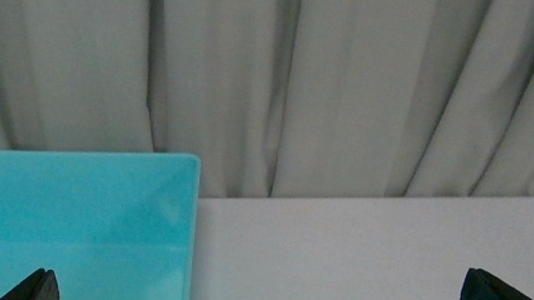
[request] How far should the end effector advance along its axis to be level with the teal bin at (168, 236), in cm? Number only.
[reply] 29.9
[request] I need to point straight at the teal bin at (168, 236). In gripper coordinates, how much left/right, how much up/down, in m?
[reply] 0.044 left and 0.222 down
